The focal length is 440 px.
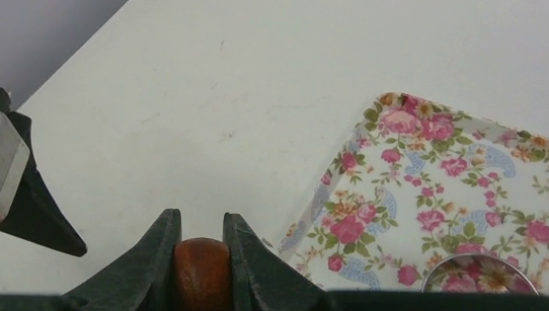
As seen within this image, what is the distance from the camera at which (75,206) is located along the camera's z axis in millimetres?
444

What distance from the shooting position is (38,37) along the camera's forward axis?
57.2cm

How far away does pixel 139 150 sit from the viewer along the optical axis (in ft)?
1.531

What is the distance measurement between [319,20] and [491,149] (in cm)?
23.1

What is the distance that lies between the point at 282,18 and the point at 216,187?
0.749 ft

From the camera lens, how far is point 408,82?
447 mm

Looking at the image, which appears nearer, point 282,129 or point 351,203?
point 351,203

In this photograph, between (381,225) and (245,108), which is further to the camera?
(245,108)

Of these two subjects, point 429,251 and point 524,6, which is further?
point 524,6

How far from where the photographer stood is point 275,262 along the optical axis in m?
0.099

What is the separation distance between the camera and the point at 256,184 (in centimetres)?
41.8

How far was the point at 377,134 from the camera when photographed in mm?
421

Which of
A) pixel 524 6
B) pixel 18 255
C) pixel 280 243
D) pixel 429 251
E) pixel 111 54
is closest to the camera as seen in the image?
pixel 429 251

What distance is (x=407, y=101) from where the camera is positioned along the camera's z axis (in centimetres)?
42.1

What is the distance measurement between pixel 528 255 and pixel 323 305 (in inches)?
14.28

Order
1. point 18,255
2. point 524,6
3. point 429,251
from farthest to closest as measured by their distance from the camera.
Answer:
point 524,6, point 18,255, point 429,251

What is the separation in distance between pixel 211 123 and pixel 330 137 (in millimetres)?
126

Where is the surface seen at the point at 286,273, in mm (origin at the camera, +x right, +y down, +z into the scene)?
(2, 24, 92)

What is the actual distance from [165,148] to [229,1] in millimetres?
223

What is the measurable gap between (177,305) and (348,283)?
27.8cm

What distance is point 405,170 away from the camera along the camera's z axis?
0.396 metres

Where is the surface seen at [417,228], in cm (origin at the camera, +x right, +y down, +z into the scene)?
(11.2, 5.8, 36.7)

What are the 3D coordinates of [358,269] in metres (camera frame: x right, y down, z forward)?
(0.065, 0.091, 0.358)
